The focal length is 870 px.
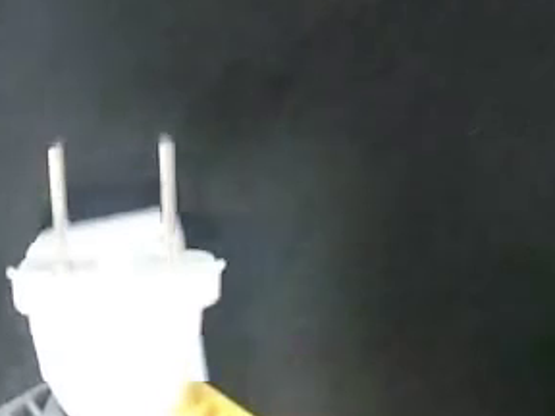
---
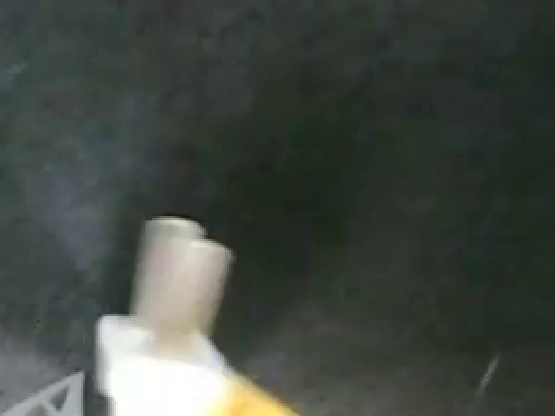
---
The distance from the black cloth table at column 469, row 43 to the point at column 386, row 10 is 11 mm.
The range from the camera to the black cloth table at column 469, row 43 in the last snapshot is 115 mm.
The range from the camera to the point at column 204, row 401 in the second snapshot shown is 113 mm.
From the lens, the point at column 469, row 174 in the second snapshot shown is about 123 mm away.
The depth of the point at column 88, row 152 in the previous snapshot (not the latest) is 171 mm.
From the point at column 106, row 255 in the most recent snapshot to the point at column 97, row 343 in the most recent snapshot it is 14 mm.
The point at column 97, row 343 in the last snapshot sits 124 mm from the camera.
